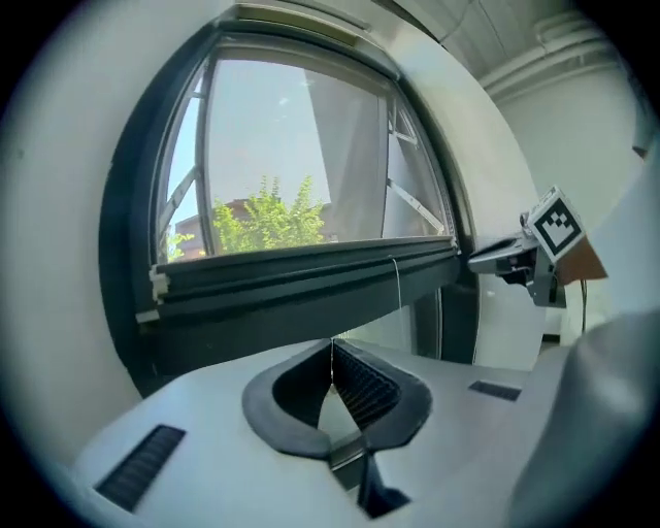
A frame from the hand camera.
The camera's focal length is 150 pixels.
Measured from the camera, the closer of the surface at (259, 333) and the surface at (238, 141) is the surface at (259, 333).
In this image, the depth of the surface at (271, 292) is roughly 17.8 centimetres.
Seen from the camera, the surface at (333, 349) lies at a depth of 9.5 centimetres.
